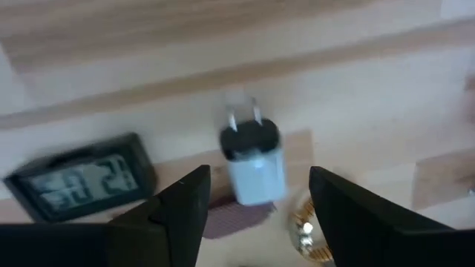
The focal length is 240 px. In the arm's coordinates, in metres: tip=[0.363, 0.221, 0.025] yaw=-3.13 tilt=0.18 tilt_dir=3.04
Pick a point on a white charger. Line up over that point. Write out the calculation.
White charger: pixel (252, 160)
Where the gripper would land: (258, 170)
Gap right in the image ≈ -0.004 m
Gap up in the image ≈ 0.005 m
Image right, in the arm's axes = (cos(yaw), sin(yaw)) = (cos(-3.13), sin(-3.13)) = (-1.000, -0.012)
Image up, in the arm's axes = (-sin(yaw), cos(yaw)) = (0.012, -1.000)
Move = gap right · image right + gap up · image up = -0.004 · (-1.000, -0.012) + 0.005 · (0.012, -1.000) = (0.004, -0.005) m
Target = tip + move = (0.363, 0.221) + (0.004, -0.005) = (0.367, 0.216) m
Distance to move = √(0.004² + (-0.005)²) = 0.006 m
Lined up before the move (within 0.02 m)? 0.006 < 0.02, so yes
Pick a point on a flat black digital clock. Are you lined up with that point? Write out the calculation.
Flat black digital clock: pixel (82, 184)
Where the gripper would land: (258, 170)
Gap right in the image ≈ -0.087 m
Gap up in the image ≈ -0.011 m
Image right, in the arm's axes = (cos(yaw), sin(yaw)) = (cos(-3.13), sin(-3.13)) = (-1.000, -0.012)
Image up, in the arm's axes = (-sin(yaw), cos(yaw)) = (0.012, -1.000)
Move = gap right · image right + gap up · image up = -0.087 · (-1.000, -0.012) + (-0.011) · (0.012, -1.000) = (0.087, 0.012) m
Target = tip + move = (0.363, 0.221) + (0.087, 0.012) = (0.450, 0.233) m
Distance to move = √(0.087² + 0.012²) = 0.088 m
Lined up (within 0.02 m)? 0.088 ≥ 0.02, so no
